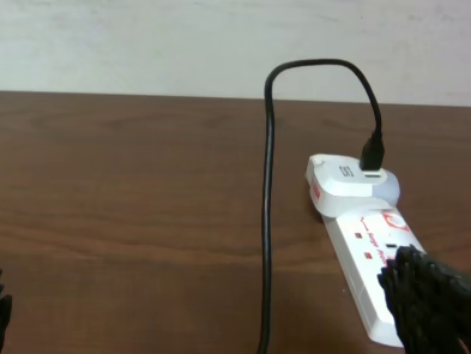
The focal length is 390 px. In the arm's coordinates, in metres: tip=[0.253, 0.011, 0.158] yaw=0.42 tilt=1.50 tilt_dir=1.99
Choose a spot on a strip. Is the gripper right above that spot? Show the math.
Strip: at (364, 252)
Where the gripper would land: below the picture
Gap right in the picture ≈ 0.144 m
Gap up in the picture ≈ 0.159 m
Picture right, in the arm's axes = (cos(yaw), sin(yaw)) = (cos(0.42), sin(0.42)) = (0.913, 0.408)
Picture up, in the arm's axes = (-sin(yaw), cos(yaw)) = (-0.408, 0.913)
Move = gap right × picture right + gap up × picture up = 0.144 × (0.913, 0.408) + 0.159 × (-0.408, 0.913) = (0.067, 0.204) m
Target = tip + move = (0.253, 0.011) + (0.067, 0.204) = (0.320, 0.215) m
Distance to move = √(0.067² + 0.204²) = 0.215 m
Lined up (within 0.02 m)? 0.215 ≥ 0.02, so no
